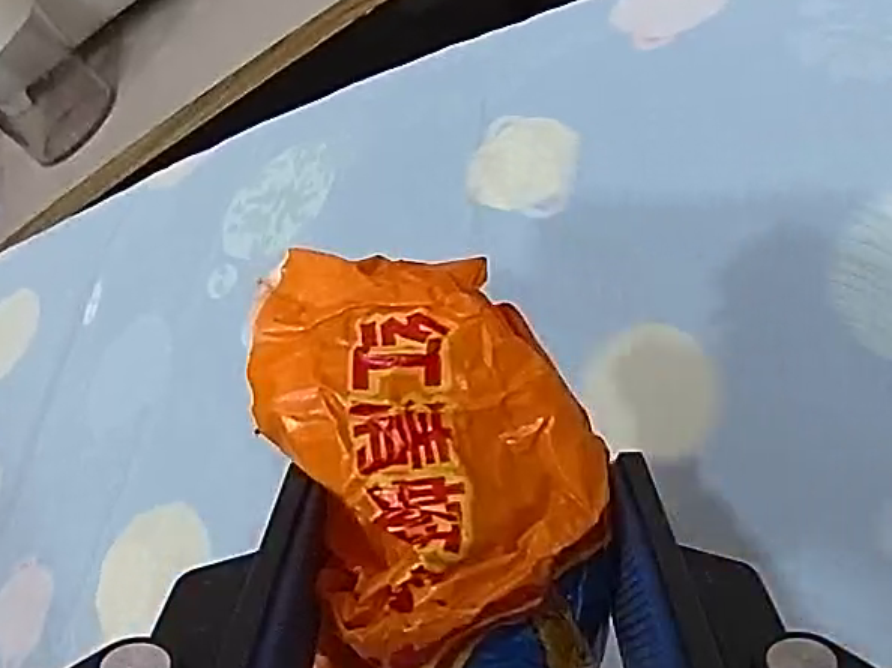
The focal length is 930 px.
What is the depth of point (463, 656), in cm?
9.8
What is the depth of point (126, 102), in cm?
54.3
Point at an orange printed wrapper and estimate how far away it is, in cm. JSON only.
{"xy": [407, 392], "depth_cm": 10.6}
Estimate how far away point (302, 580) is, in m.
0.092
